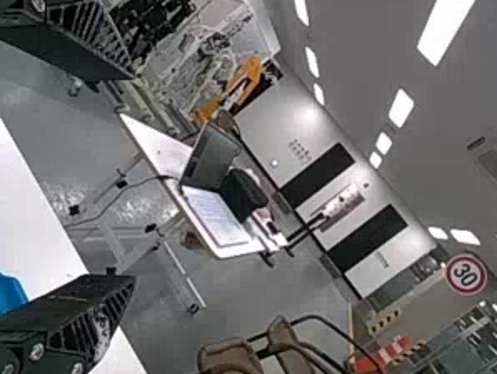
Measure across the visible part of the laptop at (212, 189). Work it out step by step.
Physical span ~ 38.9 cm
Opposite edges: (206, 124), (217, 242)
Span in the image = sqrt((217 - 206)**2 + (242 - 124)**2) = 119 px
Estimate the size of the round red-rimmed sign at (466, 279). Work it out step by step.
Physical span ~ 47.1 cm
Opposite edges: (466, 254), (466, 294)
Span in the image = 294 - 254 = 40 px
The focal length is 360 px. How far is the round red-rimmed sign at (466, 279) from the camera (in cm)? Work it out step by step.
Depth = focal length * physical span / span in the image = 360 * 47.1 / 40 = 423.9 cm
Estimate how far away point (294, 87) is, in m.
8.951
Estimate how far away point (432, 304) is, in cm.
713.8
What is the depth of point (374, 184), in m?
9.097
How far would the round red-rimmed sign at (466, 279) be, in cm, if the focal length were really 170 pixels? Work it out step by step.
Depth = focal length * physical span / span in the image = 170 * 47.1 / 40 = 200.2 cm
